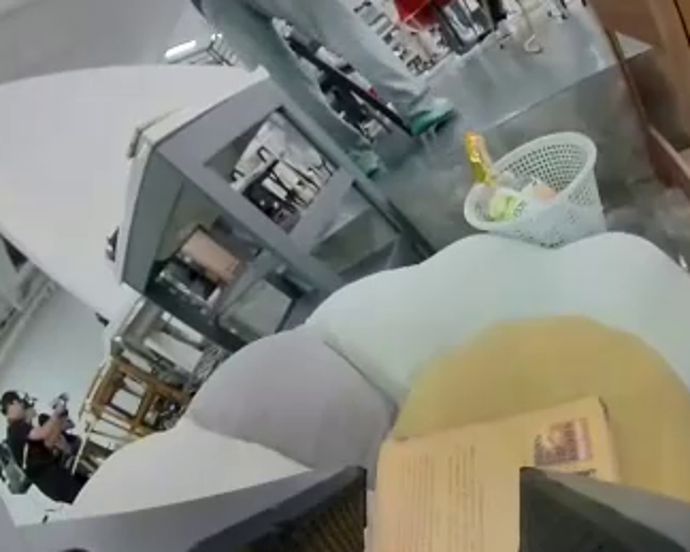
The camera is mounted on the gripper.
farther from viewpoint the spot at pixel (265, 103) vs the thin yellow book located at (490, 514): The spot at pixel (265, 103)
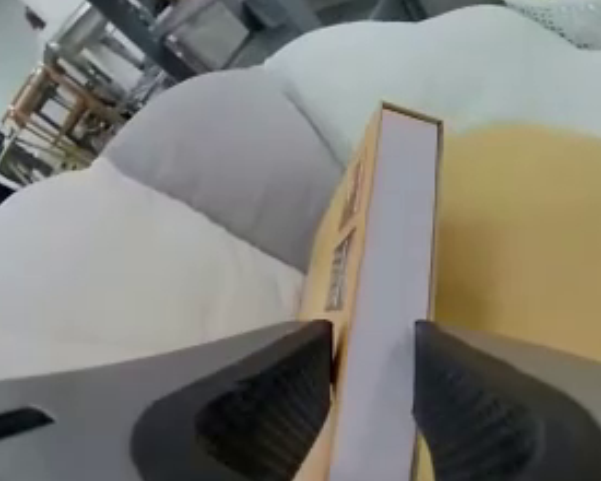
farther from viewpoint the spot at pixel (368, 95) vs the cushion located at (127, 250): The spot at pixel (368, 95)
